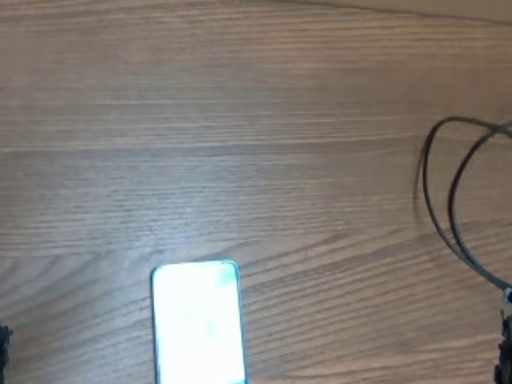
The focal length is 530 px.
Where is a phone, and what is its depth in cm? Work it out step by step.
Location: (196, 287)
Opposite edges: (156, 352), (242, 346)
Size in pixels = sqrt((242 - 156)^2 + (352 - 346)^2) = 86 px
True size ≈ 7.3 cm
Distance = focal length * true size / size in pixels = 530 * 7.3 / 86 = 45.0 cm
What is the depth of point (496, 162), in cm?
63.1
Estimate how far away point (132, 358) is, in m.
0.431
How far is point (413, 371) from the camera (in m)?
0.518
